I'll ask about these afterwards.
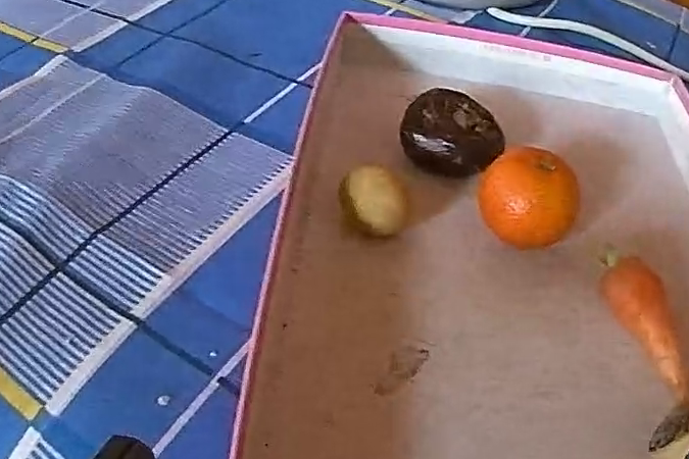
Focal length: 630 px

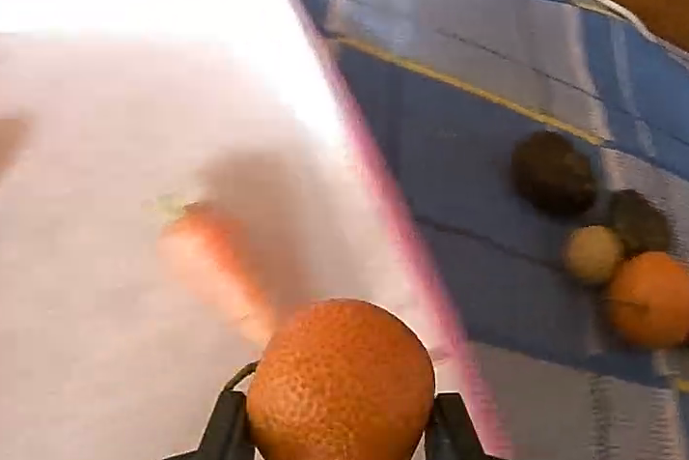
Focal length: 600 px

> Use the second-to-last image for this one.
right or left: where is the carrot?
Right
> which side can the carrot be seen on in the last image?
Left
